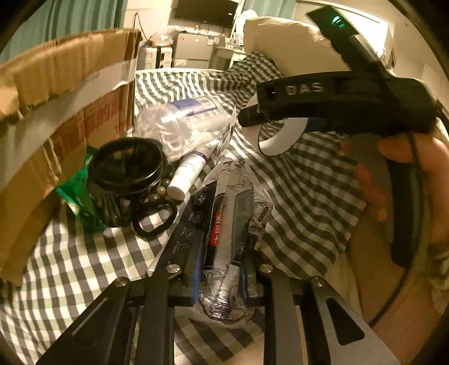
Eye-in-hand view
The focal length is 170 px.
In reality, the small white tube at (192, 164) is 24 mm wide.
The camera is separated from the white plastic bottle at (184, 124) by 162 mm.
